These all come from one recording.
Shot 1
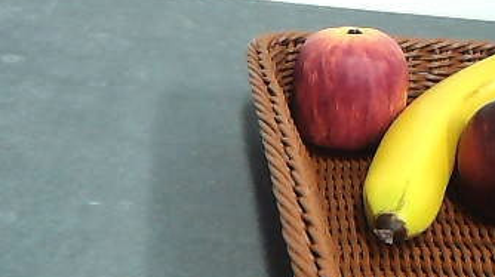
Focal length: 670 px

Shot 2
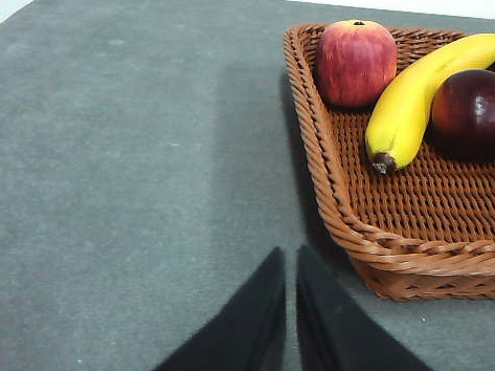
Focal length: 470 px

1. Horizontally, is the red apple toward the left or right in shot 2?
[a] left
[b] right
[b] right
